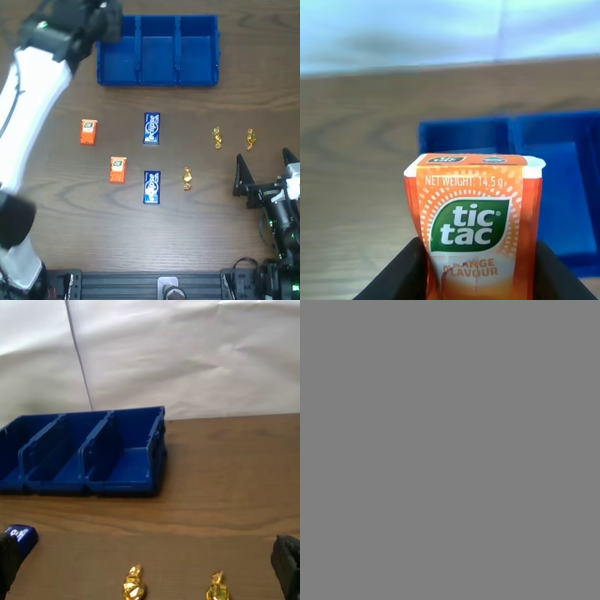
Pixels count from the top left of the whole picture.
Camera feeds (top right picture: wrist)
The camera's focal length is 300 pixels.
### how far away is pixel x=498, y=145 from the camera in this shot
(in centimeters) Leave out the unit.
35.3

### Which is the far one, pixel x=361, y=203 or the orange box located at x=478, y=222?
pixel x=361, y=203

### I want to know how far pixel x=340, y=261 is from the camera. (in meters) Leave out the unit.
0.351

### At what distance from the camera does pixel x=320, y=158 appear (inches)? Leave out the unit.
15.6

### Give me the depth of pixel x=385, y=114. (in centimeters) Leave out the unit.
41.2

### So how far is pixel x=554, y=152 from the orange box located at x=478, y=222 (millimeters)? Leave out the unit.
325

